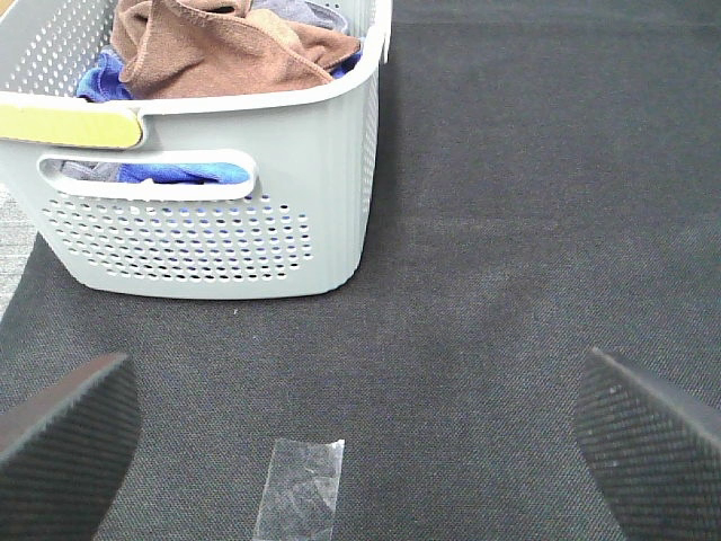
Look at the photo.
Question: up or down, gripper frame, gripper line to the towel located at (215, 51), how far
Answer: up by 5.9 cm

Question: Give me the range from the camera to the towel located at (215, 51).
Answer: 46.0 cm

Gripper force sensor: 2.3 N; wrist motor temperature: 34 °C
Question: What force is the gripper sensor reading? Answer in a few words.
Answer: 2.3 N

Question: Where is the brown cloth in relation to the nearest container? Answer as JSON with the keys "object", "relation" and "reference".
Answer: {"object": "brown cloth", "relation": "in", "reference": "light grey plastic basket"}

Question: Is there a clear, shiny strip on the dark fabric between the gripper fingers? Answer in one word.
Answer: Yes

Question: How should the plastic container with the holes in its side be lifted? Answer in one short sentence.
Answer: Grip it firmly by the rim or handle and keep it level so nothing falls out.

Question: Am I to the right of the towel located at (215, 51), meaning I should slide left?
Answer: yes

